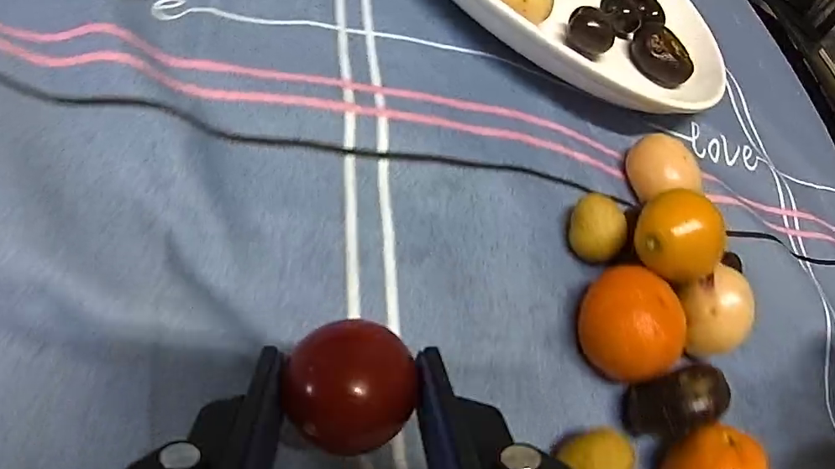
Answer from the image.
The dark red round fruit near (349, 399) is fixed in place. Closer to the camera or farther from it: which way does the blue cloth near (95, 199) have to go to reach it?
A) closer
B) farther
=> A
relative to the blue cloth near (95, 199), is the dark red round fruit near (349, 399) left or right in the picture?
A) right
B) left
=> A
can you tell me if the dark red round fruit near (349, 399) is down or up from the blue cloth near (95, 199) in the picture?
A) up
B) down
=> B
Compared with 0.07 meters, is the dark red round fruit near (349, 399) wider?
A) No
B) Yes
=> A
